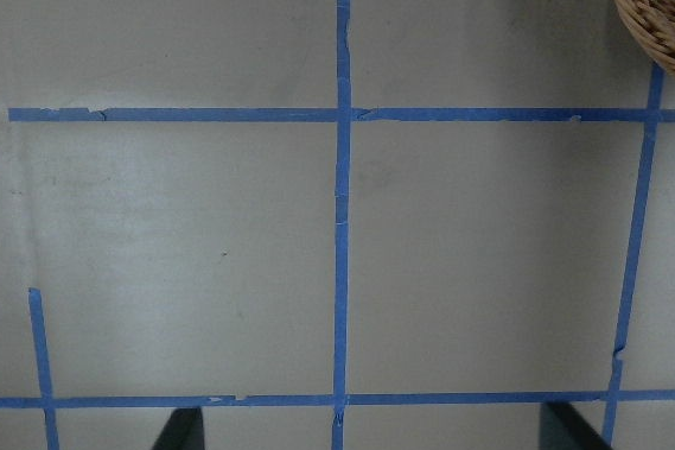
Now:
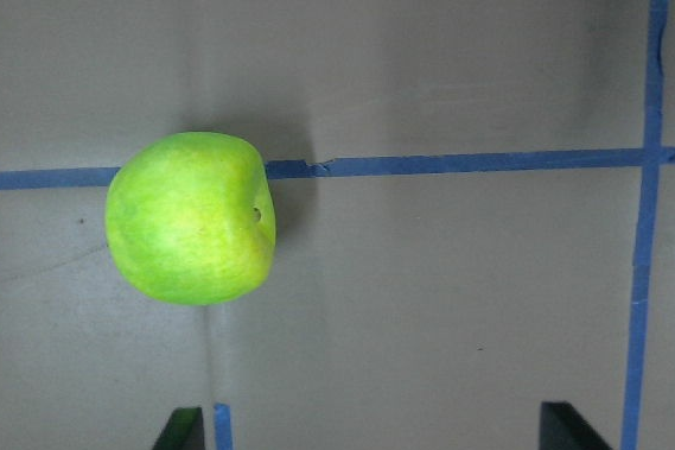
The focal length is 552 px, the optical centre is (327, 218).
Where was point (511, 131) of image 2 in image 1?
[239, 92]
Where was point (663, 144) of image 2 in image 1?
[352, 106]
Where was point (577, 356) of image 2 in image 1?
[298, 263]
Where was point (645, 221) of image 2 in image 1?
[343, 163]
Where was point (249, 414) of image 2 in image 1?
[56, 297]
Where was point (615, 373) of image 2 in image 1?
[328, 277]
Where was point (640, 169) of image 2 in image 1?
[336, 123]
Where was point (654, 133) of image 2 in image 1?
[345, 97]
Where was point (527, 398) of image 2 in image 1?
[263, 293]
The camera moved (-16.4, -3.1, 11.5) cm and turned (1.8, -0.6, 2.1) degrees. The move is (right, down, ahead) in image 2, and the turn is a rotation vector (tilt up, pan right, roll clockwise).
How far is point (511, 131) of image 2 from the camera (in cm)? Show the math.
Same point in image 1: (239, 92)
Lens distortion: small
Corrected for the turn = (239, 92) rotated by (-1.8, 0.6, -2.1) degrees = (241, 113)
Shift in x = 241 - 511 = -270 px
Pixels from centre = 241 - 327 = -86 px
Depth = (focal length × move right - pixels from centre × move ahead) / shift = (552 × (-16.4) - (-86) × 11.5) / (-270) = (-9052.8 - (-989)) / (-270) = -8063.8 / (-270) = 29.9 cm
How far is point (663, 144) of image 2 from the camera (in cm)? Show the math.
Same point in image 1: (352, 106)
Lens distortion: small
Corrected for the turn = (352, 106) rotated by (-1.8, 0.6, -2.1) degrees = (354, 123)
Shift in x = 354 - 663 = -309 px
Pixels from centre = 354 - 327 = 27 px
Depth = (focal length × move right - pixels from centre × move ahead) / shift = (552 × (-16.4) - 27 × 11.5) / (-309) = (-9052.8 - 310.5) / (-309) = -9363.3 / (-309) = 30.3 cm
